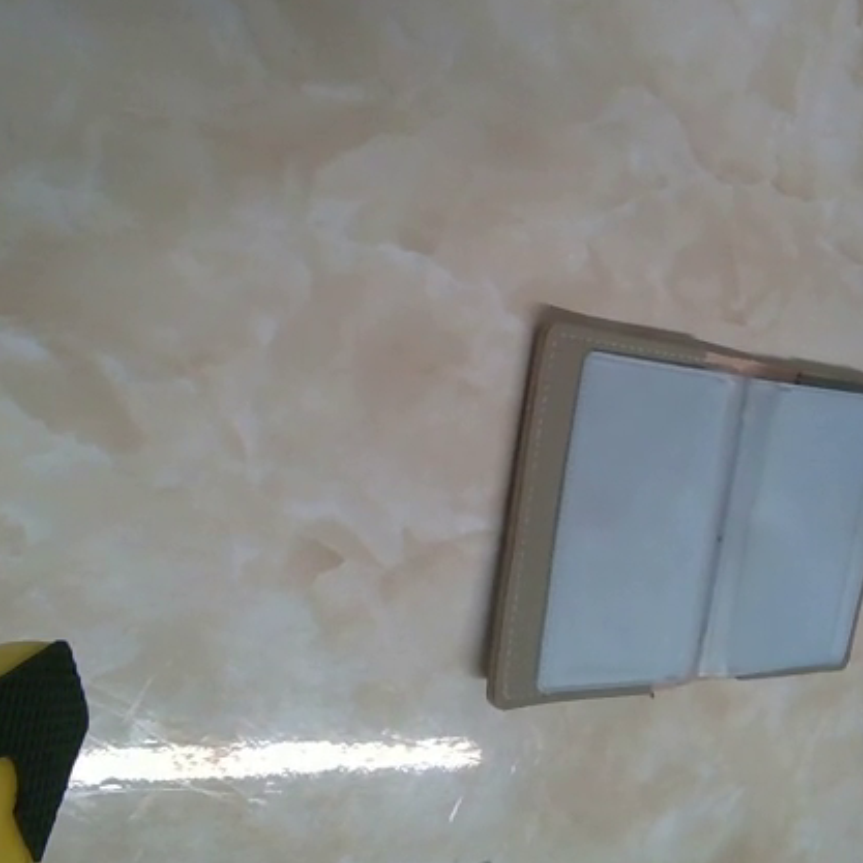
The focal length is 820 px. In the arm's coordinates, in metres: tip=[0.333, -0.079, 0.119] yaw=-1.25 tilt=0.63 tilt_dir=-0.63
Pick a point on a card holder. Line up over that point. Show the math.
Card holder: at (696, 514)
Going straight down, the gripper lands at: (237, 498)
Error right in the image ~ 0.132 m
Error up in the image ~ -0.016 m
Image right, in the arm's axes = (cos(yaw), sin(yaw)) = (cos(-1.25), sin(-1.25)) = (0.315, -0.949)
Image up, in the arm's axes = (-sin(yaw), cos(yaw)) = (0.949, 0.315)
Move = error right * image right + error up * image up = 0.132 * (0.315, -0.949) + (-0.016) * (0.949, 0.315) = (0.026, -0.130) m
Goal = tip + move = (0.333, -0.079) + (0.026, -0.130) = (0.359, -0.209) m
Distance to move = sqrt(0.026**2 + (-0.130)**2) = 0.133 m
Already lined up (within 0.02 m)? 0.133 >= 0.02, so no
